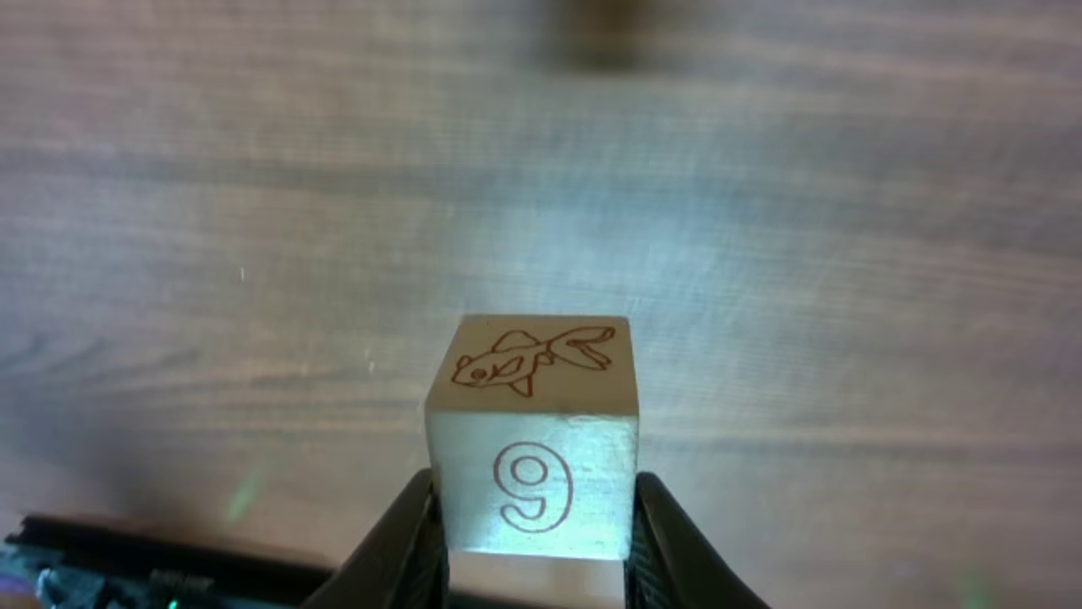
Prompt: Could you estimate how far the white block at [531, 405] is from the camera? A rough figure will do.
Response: about 8 centimetres

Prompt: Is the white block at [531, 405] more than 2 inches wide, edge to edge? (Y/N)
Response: N

